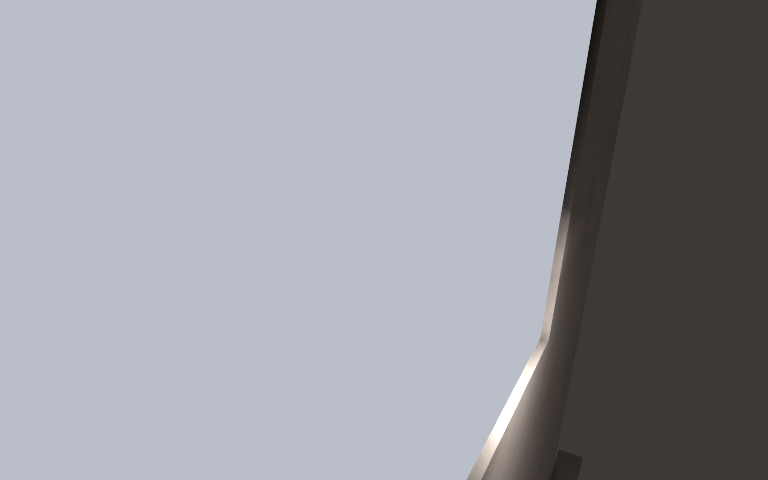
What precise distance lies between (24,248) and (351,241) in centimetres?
22.3

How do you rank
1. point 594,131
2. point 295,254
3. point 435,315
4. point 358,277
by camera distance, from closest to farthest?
point 295,254, point 358,277, point 435,315, point 594,131

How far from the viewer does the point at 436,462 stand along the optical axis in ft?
2.32

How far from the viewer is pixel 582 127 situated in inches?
47.67

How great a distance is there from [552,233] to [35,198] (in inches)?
44.60

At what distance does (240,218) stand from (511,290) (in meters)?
0.71

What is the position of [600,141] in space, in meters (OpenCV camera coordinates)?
(0.574, -0.261, 1.546)

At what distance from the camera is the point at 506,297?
903 millimetres

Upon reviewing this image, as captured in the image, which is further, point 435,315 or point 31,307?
point 435,315

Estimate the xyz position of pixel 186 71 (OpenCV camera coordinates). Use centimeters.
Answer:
(-7.7, -6.6, 22.8)

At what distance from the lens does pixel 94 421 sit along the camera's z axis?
22.0 centimetres

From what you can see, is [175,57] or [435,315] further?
[435,315]

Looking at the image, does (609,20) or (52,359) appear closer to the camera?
(52,359)

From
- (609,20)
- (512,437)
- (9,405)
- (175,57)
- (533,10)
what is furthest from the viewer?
(609,20)

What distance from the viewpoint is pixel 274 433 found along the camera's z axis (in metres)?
0.34

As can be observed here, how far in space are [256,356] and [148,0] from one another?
0.18 m

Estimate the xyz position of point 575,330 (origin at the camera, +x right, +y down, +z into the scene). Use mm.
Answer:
(676, 319, 2058)

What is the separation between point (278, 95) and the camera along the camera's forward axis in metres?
0.28

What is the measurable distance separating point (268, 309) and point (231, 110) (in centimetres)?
11.0

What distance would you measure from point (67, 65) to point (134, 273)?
0.08 metres

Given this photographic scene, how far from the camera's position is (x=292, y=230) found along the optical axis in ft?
1.04

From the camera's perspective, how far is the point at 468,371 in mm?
767

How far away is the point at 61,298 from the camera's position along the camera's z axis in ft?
0.65
